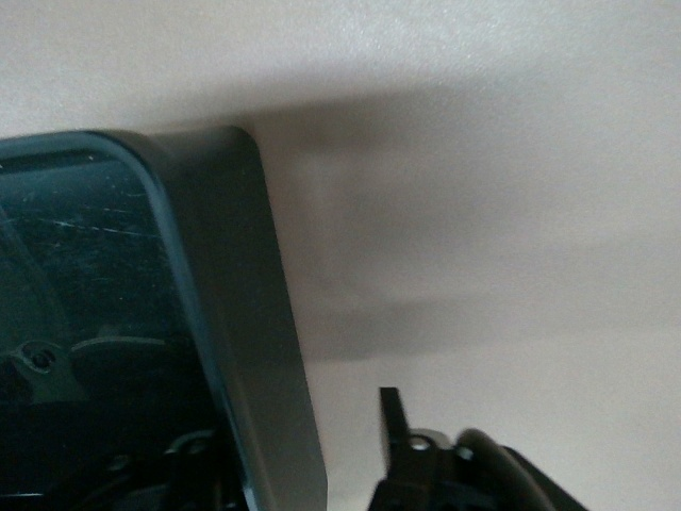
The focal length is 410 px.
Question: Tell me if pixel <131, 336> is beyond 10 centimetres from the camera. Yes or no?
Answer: yes

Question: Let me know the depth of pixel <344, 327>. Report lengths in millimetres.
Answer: 206 millimetres

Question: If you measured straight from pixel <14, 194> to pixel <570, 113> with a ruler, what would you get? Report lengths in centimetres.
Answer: 23.5 centimetres

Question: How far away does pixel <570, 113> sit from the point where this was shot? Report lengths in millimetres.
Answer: 158 millimetres

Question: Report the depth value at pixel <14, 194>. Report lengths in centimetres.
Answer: 17.9 centimetres

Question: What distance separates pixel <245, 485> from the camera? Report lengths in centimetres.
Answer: 12.0 centimetres

